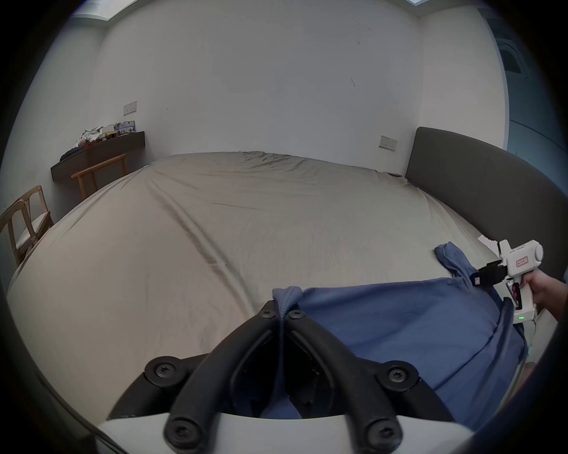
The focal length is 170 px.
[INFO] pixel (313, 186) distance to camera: 60.6 cm
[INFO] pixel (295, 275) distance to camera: 24.5 cm
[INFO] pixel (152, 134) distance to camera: 95.4 cm
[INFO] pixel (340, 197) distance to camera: 53.9 cm
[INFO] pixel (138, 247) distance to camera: 24.1 cm
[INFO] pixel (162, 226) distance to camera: 30.4 cm
